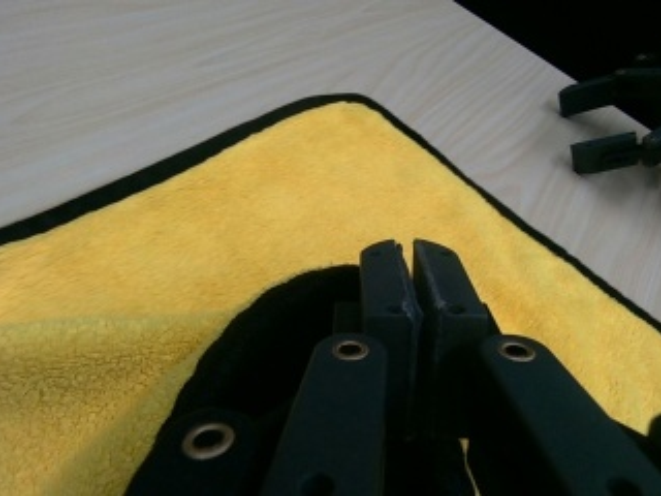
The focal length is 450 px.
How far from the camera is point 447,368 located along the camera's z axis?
0.080 meters

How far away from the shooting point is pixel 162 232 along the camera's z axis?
19.1 cm

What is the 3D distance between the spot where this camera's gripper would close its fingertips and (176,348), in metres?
0.087

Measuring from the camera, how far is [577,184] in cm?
30.1

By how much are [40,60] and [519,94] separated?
331 millimetres

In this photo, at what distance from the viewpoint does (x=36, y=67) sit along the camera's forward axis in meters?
0.233

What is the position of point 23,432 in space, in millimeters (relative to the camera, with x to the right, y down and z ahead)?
(-88, 53, 136)

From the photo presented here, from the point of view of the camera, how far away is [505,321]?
20.5 centimetres

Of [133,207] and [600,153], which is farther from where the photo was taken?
[600,153]

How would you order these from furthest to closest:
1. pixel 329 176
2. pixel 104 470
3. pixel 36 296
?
pixel 329 176 → pixel 36 296 → pixel 104 470

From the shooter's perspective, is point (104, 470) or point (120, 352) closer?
point (104, 470)

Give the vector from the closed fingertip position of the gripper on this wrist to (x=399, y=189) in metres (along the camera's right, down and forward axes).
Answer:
(0.020, -0.040, 0.133)

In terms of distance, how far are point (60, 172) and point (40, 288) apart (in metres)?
0.058

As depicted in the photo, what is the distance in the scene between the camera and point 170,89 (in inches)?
9.78

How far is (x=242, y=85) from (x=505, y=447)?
0.252 m

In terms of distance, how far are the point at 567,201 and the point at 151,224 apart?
0.249 m

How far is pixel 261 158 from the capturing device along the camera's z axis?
0.233 metres

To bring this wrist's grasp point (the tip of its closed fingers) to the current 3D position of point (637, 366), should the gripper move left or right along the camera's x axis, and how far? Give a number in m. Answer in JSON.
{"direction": "right", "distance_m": 0.136}

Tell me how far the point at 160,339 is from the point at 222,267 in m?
0.041

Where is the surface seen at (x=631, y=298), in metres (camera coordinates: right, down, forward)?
(0.172, 0.029, 0.243)

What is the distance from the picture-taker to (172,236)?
191 millimetres

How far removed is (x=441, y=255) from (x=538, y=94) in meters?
0.338

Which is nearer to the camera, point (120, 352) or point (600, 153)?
point (120, 352)

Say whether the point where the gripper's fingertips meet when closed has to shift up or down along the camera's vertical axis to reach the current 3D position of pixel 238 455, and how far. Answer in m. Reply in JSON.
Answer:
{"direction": "down", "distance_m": 0.017}

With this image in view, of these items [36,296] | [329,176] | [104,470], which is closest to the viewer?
[104,470]

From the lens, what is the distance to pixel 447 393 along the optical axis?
0.265 ft

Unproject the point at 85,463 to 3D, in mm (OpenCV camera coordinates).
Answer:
(-61, 54, 116)
